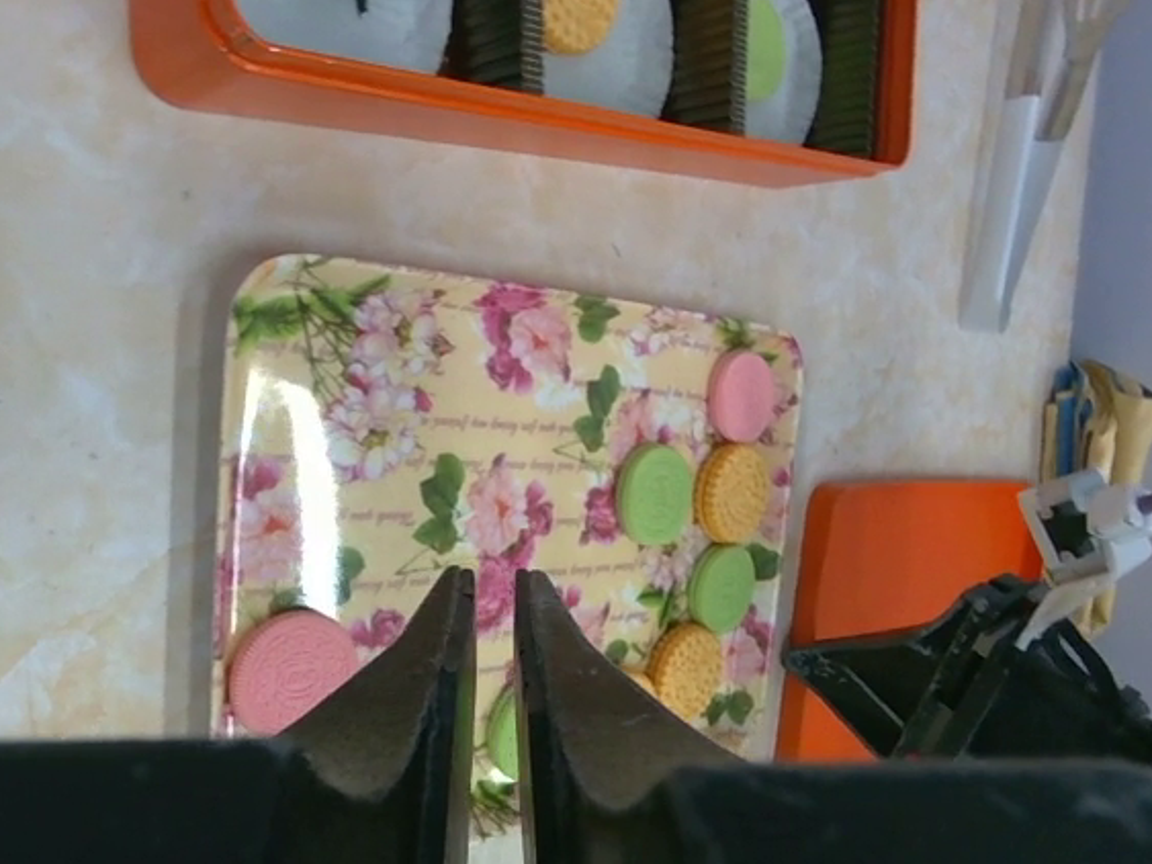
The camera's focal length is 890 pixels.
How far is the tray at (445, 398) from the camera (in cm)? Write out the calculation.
Physical span ≈ 19.6 cm
Opposite edges: (476, 784), (520, 285)
Span in the image = √((520 − 476)² + (784 − 285)²) = 501 px
Depth = focal length × physical span / span in the image = 890 × 19.6 / 501 = 34.8 cm
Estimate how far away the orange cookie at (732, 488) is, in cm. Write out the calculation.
Physical span ≈ 4.7 cm
Opposite edges: (732, 445), (732, 541)
Span in the image = 541 − 445 = 96 px
Depth = focal length × physical span / span in the image = 890 × 4.7 / 96 = 43.6 cm
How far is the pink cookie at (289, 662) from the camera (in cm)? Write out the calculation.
Physical span ≈ 4.2 cm
Opposite edges: (231, 710), (336, 625)
Span in the image = √((336 − 231)² + (710 − 625)²) = 135 px
Depth = focal length × physical span / span in the image = 890 × 4.2 / 135 = 27.7 cm
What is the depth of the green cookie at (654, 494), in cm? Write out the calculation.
Physical span ≈ 4.4 cm
Opposite edges: (654, 445), (654, 543)
Span in the image = 543 − 445 = 98 px
Depth = focal length × physical span / span in the image = 890 × 4.4 / 98 = 40.0 cm
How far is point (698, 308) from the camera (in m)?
0.410
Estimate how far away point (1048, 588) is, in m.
0.384
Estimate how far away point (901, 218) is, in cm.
51.1
